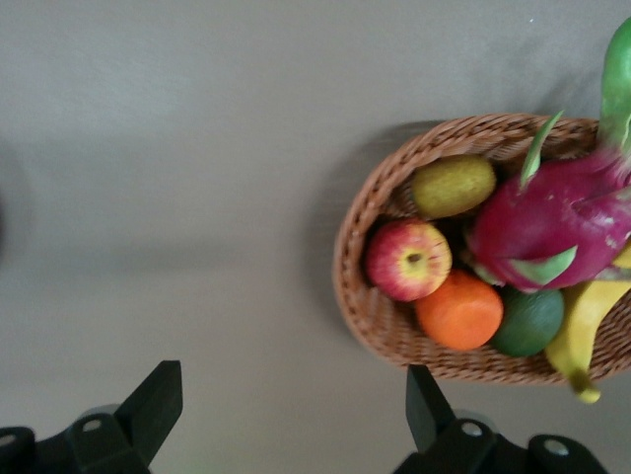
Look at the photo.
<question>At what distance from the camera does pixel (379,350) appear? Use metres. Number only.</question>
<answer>0.35</answer>
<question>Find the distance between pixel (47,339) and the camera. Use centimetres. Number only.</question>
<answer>41</answer>
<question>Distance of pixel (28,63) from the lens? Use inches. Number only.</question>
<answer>13</answer>
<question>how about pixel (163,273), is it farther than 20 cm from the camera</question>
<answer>Yep.</answer>
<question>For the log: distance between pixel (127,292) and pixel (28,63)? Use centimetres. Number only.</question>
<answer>22</answer>
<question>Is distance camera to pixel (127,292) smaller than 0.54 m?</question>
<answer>Yep.</answer>
